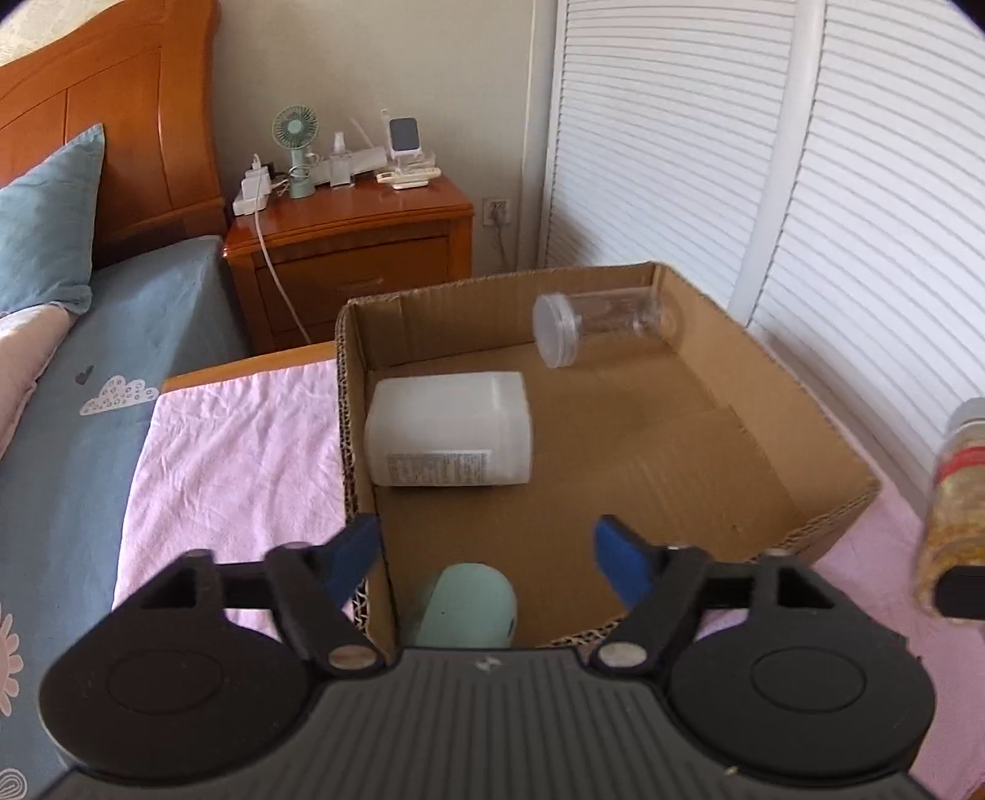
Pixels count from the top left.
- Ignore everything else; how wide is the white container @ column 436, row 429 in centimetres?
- 8 centimetres
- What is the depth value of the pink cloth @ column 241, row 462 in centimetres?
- 27 centimetres
